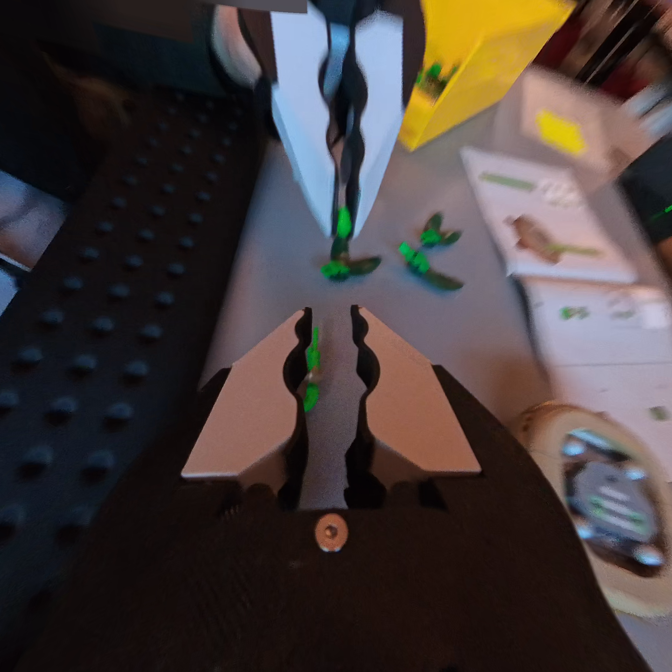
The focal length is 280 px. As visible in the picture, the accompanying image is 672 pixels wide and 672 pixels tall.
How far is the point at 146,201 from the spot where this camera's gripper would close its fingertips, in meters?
0.151

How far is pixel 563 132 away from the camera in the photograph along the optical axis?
0.461 meters

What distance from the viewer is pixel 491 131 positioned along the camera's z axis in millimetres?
400

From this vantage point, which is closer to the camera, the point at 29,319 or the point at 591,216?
the point at 29,319

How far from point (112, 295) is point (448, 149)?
390mm

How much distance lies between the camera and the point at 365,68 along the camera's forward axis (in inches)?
5.25

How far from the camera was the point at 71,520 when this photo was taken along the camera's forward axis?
116mm

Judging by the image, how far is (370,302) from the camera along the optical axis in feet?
0.747

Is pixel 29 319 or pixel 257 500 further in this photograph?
pixel 29 319

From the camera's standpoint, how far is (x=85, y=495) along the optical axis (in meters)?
0.120

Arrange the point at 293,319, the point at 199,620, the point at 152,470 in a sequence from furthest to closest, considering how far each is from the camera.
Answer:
the point at 293,319 > the point at 152,470 > the point at 199,620

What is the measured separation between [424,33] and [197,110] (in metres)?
0.191

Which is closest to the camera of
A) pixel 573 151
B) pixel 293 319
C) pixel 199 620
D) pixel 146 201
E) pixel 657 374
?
pixel 199 620

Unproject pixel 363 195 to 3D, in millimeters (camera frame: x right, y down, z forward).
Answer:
(13, -67, 135)

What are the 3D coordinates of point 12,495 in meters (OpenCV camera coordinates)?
(-0.132, 0.065, 0.115)

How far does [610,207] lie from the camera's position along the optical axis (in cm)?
39.8

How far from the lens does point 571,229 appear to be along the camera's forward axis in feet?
1.131

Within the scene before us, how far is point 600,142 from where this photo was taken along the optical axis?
1.586ft

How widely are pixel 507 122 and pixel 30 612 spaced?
2.123 ft

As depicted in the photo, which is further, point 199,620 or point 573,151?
point 573,151

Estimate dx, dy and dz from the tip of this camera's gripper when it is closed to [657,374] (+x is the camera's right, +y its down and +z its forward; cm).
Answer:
(31.7, 5.1, 12.3)

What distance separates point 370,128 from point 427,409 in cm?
13.1

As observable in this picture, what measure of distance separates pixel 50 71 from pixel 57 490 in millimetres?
284

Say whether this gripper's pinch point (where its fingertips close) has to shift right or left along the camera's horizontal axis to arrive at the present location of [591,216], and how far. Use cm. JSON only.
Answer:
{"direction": "right", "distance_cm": 33.8}

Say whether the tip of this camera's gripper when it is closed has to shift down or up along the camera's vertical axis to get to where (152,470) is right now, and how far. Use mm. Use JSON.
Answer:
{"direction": "down", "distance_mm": 44}

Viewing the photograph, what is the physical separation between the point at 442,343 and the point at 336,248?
11.8cm

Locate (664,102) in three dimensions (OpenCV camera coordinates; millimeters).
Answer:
(1946, -1386, 1670)
